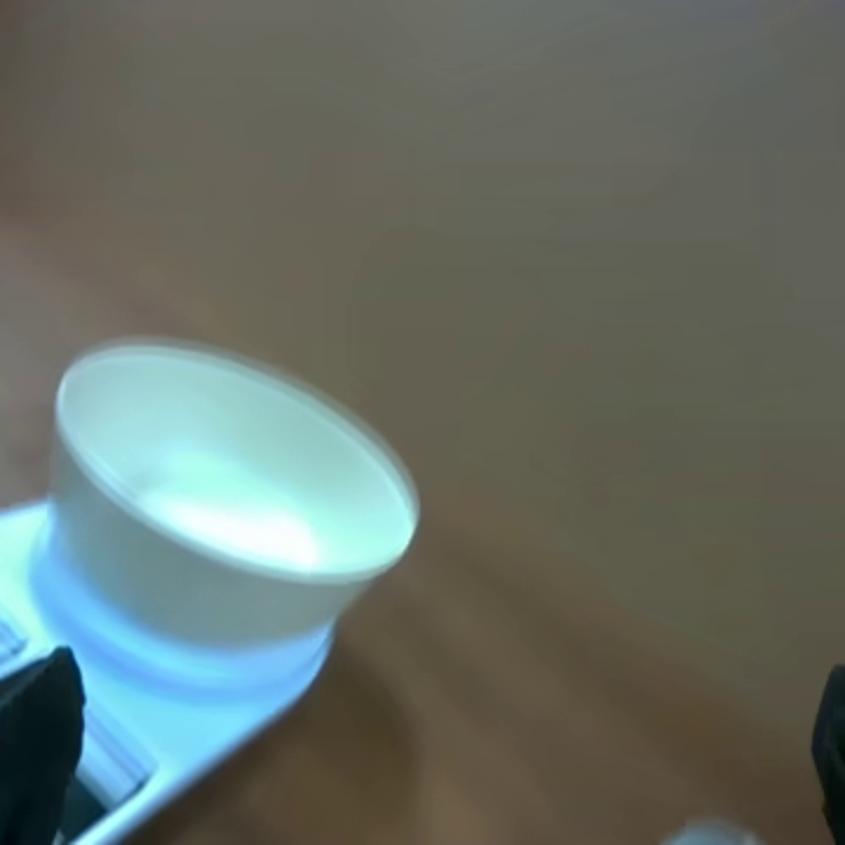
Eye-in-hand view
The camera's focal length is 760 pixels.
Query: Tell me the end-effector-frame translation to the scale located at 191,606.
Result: left by 0.100 m / down by 0.112 m / forward by 0.159 m
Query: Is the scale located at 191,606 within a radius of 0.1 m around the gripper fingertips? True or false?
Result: false
